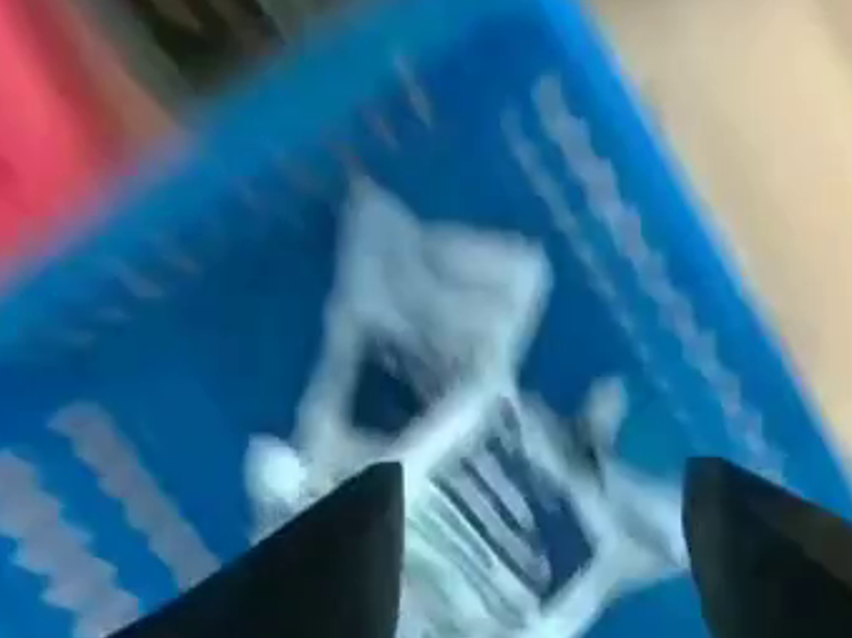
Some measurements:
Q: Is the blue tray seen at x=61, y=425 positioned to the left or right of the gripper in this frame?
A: Left.
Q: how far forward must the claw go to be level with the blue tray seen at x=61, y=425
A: 31 mm.
